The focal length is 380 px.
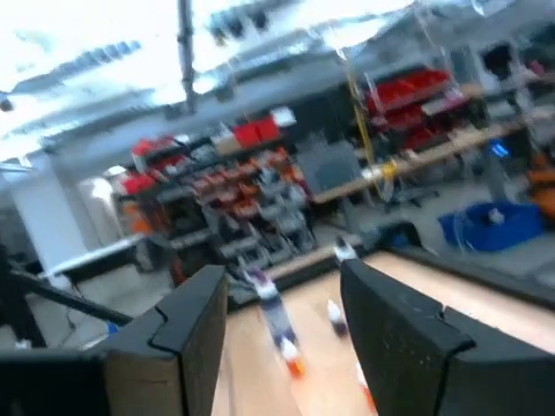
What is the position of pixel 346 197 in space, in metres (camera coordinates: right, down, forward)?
(0.453, -0.073, 2.543)

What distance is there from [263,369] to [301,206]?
183.2cm

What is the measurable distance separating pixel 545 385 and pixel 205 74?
14.736ft

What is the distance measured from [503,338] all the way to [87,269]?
12.837ft

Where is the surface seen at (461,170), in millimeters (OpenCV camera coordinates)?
(1950, -399, 4113)

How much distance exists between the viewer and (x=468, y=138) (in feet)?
8.531

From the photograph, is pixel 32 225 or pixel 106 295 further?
pixel 32 225

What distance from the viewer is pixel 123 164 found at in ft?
13.888

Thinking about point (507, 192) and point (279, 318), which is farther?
point (507, 192)

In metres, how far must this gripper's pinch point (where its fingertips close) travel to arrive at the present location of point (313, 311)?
0.560

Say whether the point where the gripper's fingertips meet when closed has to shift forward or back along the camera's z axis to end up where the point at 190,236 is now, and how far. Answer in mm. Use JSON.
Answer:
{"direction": "forward", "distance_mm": 489}

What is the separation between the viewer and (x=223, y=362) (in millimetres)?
570

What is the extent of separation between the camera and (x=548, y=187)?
2.501 metres

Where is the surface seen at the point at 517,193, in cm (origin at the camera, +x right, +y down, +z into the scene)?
(175.1, -10.5, 285.7)

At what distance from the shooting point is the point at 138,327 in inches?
2.49

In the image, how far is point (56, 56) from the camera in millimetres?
3532

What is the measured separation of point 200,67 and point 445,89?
2.515 m

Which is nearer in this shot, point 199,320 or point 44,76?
point 199,320

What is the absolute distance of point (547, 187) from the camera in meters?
2.509

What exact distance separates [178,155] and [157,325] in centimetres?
301.2

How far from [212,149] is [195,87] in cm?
230.0

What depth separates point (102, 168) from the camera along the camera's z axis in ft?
13.755

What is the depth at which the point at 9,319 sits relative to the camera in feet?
2.152

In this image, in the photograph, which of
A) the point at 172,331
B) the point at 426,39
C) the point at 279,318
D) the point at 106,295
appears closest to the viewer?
the point at 172,331

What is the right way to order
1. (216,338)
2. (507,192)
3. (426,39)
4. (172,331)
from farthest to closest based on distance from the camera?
(426,39)
(507,192)
(216,338)
(172,331)

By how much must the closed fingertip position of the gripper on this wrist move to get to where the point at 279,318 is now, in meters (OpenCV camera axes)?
(-0.001, 0.144, 0.444)

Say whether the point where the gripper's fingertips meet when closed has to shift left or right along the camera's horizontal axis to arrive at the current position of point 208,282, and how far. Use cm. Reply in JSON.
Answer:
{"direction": "left", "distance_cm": 1.9}
